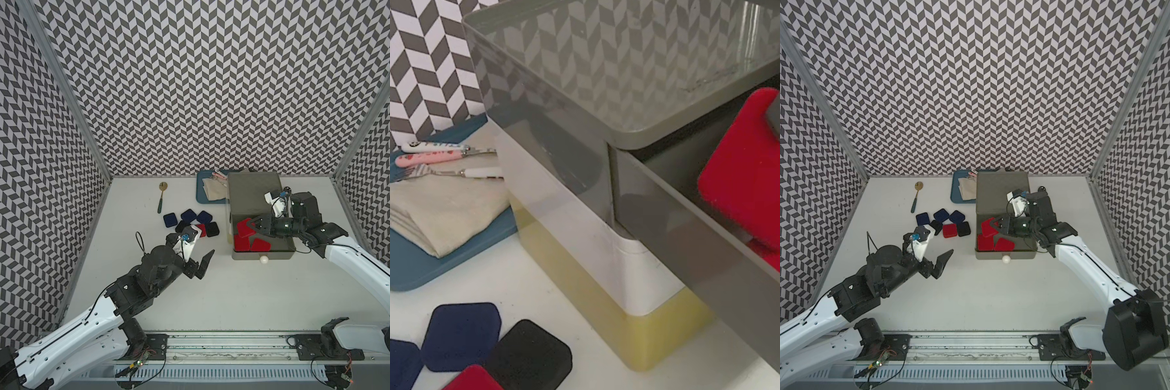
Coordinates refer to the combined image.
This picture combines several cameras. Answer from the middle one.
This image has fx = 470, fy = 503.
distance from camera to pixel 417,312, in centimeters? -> Approximately 43.9 centimeters
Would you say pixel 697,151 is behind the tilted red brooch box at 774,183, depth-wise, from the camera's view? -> Yep
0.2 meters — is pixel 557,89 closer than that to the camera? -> Nope
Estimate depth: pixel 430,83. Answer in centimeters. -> Approximately 57.1 centimeters
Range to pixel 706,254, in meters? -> Approximately 0.218 meters
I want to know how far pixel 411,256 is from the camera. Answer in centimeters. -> Approximately 48.1 centimeters
